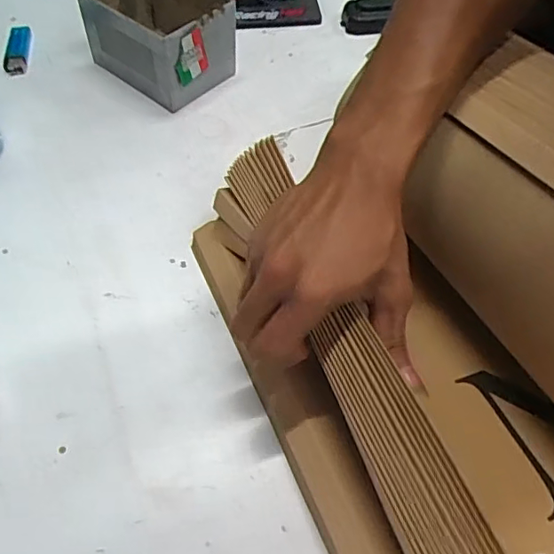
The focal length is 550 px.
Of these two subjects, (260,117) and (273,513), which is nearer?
(273,513)

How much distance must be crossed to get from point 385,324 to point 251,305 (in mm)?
82

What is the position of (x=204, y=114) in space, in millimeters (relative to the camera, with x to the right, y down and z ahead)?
(-76, -170, 568)

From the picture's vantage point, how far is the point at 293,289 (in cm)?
30.7

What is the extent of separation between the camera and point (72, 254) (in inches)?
17.99

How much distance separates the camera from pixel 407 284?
331 mm

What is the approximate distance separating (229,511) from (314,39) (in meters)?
0.541

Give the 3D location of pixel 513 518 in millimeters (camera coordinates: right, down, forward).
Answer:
(139, 143, 331)

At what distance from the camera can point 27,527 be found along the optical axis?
0.328 m

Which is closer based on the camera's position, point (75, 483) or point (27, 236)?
point (75, 483)

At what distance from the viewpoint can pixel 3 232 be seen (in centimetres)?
46.2

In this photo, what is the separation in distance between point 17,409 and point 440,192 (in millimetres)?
326

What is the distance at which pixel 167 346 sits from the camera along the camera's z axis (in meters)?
0.409

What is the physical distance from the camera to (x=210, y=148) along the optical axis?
543 mm

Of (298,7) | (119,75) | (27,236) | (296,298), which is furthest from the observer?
(298,7)

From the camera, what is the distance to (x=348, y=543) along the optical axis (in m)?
0.317

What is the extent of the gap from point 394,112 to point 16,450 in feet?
1.065

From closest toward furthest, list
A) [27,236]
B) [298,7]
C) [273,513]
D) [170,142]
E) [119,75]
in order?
1. [273,513]
2. [27,236]
3. [170,142]
4. [119,75]
5. [298,7]

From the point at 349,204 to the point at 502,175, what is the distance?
0.091m

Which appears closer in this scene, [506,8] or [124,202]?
[506,8]

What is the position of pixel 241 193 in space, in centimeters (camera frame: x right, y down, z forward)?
(-2.7, -6.4, 41.3)

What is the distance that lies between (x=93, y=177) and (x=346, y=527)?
0.374 meters

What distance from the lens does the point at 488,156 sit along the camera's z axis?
33.1 centimetres
